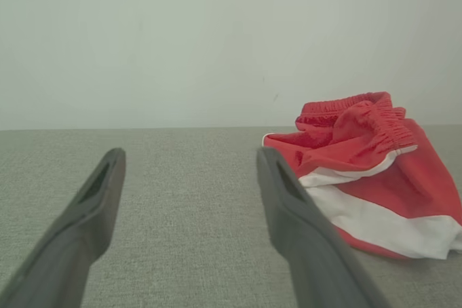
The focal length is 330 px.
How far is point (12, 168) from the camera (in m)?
0.38
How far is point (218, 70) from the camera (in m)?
0.63
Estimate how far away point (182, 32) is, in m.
0.59
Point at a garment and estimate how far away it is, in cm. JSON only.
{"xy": [366, 176], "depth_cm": 28.7}
